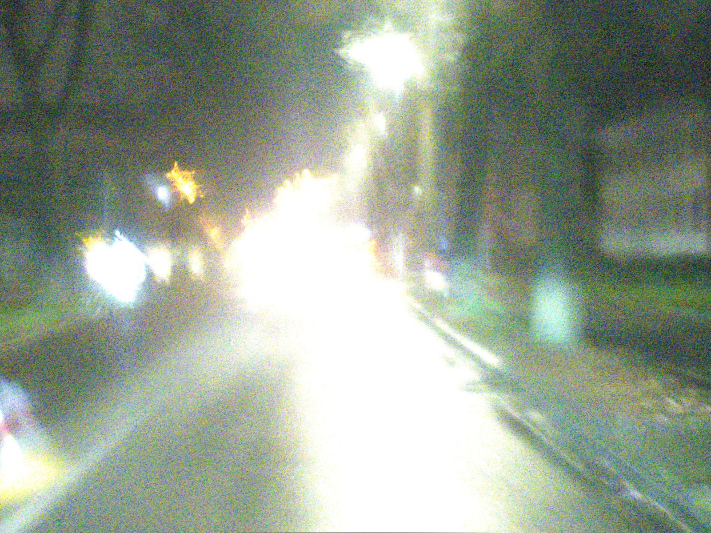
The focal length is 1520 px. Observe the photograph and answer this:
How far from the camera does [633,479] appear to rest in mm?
9578

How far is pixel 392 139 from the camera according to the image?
65.4 meters

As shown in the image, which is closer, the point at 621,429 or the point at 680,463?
the point at 680,463

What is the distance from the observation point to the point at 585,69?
60.2 feet

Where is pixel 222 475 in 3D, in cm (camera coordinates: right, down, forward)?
(-85, 133, 976)

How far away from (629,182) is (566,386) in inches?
2623

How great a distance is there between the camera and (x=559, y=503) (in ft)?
28.3

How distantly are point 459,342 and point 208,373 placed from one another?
18.2 ft

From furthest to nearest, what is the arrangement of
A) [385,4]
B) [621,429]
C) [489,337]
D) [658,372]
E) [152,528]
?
[385,4]
[489,337]
[658,372]
[621,429]
[152,528]

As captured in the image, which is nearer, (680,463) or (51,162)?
(680,463)

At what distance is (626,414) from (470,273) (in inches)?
658

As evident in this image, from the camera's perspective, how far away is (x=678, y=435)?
1090 centimetres

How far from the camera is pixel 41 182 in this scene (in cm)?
3171

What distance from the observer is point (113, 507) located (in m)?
8.36

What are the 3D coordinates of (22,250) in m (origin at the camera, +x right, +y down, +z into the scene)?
(-1.44, -0.07, 6.58)

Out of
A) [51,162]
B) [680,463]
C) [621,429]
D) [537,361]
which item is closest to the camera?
[680,463]

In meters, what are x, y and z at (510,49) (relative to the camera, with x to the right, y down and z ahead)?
(2.92, -4.05, 28.65)

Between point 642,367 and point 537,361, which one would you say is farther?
point 537,361

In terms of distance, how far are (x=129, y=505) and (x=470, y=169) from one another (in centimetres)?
2055

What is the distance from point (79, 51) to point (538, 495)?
2467cm

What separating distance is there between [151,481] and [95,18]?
2388 centimetres

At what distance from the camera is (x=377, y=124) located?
6534 cm

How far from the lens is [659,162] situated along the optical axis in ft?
236
